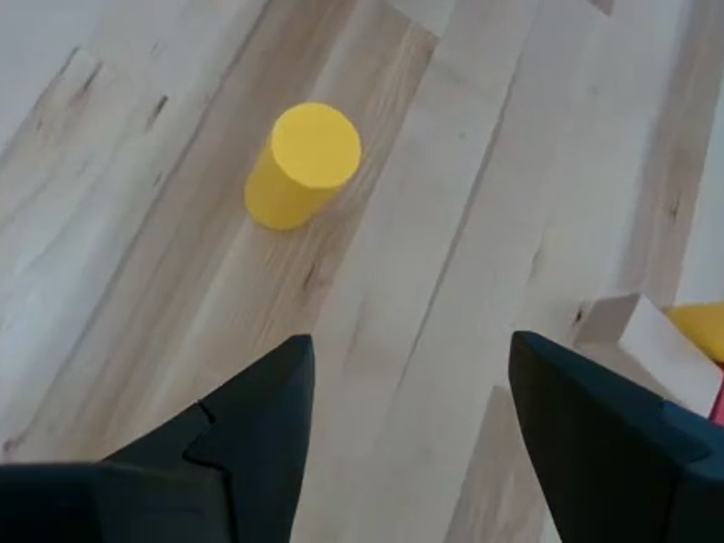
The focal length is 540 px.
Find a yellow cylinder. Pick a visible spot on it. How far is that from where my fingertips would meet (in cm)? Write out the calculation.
Where the fingertips would meet: at (411, 359), depth ≈ 11.0 cm
Yellow cylinder: at (310, 156), depth ≈ 17.0 cm
Forward = object depth - fingertip depth = 17.0 - 11.0 = 6.0 cm
Right of the fingertips ≈ -2.6 cm
Down from the fingertips ≈ -5.3 cm
Straight-line distance = √(forward² + right² + down²) = √(6.0² + (-2.6)² + (-5.3)²) = 8.4 cm
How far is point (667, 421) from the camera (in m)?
0.07
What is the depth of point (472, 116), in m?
0.27
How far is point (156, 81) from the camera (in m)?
0.22
